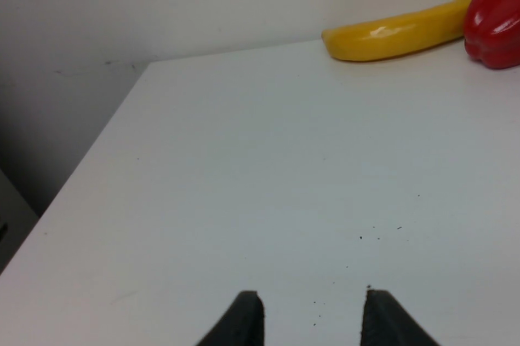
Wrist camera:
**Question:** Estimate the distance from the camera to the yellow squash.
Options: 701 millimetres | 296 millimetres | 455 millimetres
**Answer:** 455 millimetres

